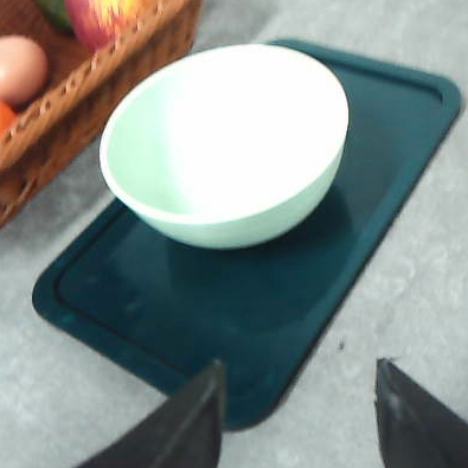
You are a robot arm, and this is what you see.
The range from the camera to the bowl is 0.342 meters.
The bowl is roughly 0.130 meters across.
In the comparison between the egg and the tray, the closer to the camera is the tray.
